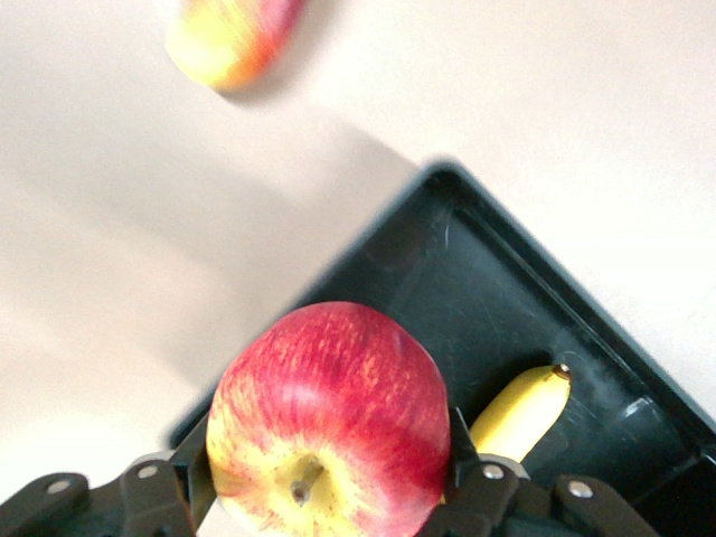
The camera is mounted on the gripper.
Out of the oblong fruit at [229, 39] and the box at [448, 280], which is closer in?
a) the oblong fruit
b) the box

a)

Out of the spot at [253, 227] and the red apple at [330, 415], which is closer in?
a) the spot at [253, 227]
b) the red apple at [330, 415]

b)

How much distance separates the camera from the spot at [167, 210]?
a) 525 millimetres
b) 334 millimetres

b)

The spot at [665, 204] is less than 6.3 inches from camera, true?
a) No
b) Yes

a)

